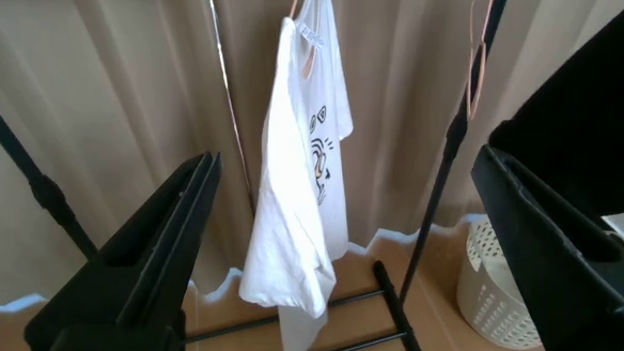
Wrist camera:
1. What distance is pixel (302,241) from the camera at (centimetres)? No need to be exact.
44
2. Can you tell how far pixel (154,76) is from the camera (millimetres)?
722
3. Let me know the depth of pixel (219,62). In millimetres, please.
728
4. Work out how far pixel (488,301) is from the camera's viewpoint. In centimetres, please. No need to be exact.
105
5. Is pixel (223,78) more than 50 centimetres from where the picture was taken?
Yes.
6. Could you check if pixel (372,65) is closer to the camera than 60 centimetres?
No.
